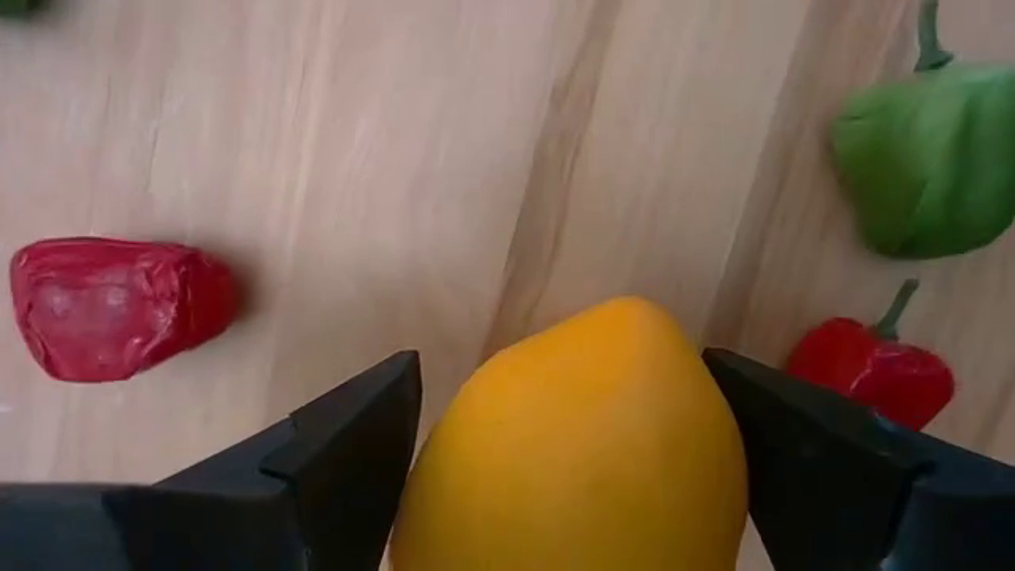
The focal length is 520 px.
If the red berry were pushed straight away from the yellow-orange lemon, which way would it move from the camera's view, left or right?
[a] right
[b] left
[b]
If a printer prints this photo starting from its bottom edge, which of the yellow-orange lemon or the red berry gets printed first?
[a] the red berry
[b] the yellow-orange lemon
[b]
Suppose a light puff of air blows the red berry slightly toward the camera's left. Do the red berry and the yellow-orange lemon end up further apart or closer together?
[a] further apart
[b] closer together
[a]
